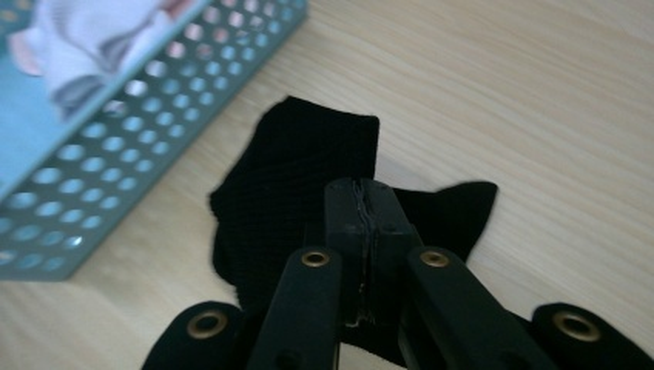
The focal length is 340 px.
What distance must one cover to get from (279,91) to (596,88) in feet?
0.745

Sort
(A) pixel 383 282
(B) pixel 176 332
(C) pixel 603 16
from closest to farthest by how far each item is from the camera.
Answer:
(B) pixel 176 332
(A) pixel 383 282
(C) pixel 603 16

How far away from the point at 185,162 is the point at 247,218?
0.226ft

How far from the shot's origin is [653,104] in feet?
0.752

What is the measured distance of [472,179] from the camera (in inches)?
8.60

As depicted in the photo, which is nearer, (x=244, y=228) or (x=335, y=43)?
(x=244, y=228)

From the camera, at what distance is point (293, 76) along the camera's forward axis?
256 millimetres

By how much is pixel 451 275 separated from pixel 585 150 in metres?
0.217

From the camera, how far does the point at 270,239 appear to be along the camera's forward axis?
0.648 ft

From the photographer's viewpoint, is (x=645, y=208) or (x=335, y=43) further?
(x=335, y=43)

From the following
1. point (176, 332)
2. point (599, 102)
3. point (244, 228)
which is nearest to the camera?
point (176, 332)

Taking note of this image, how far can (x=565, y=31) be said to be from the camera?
25.5 cm

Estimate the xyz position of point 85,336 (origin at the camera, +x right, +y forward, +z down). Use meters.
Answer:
(-0.144, 0.199, 0.091)

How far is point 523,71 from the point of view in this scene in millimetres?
245

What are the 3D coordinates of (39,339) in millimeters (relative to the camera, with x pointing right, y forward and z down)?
(-172, 200, 93)

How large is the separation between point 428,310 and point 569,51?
27.7 centimetres

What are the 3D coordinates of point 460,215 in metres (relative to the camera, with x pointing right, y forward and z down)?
(0.081, 0.203, 0.018)

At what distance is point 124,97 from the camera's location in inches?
6.72

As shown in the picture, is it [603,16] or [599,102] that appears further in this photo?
[603,16]

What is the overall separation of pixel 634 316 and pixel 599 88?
0.499 ft

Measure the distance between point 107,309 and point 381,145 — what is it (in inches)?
7.98

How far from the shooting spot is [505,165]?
0.723 feet

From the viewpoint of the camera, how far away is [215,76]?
0.720 ft
